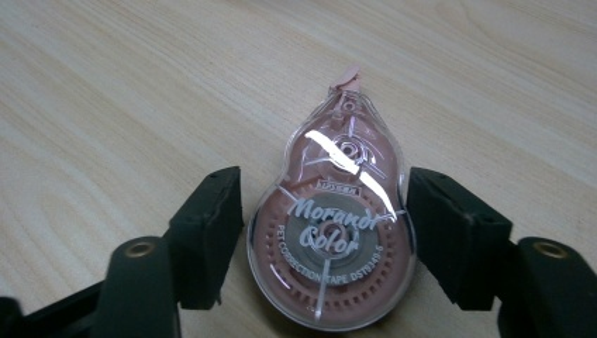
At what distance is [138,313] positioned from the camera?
0.156 feet

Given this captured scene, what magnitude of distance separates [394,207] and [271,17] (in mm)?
116

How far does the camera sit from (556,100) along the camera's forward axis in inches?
5.10

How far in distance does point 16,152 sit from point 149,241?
0.335 ft

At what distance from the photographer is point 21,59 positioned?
141 mm

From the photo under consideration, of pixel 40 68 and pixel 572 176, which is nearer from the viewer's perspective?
pixel 572 176

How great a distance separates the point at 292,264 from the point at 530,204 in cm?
9.3

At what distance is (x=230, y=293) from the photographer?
0.331 ft

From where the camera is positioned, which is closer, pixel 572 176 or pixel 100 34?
pixel 572 176

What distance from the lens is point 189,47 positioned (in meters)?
0.14

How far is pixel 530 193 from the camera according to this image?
113 mm

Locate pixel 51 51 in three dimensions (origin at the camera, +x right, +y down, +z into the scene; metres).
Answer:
(-0.116, -0.055, 0.143)

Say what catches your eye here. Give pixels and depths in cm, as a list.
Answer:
- correction tape dispenser (331, 233): 7.9 cm

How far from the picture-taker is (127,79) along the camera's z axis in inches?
5.34

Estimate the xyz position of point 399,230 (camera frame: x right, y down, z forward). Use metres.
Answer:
(0.027, 0.016, 0.081)

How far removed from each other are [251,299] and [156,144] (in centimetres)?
7.0

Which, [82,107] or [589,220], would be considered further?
[82,107]

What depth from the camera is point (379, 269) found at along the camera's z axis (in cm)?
7.8
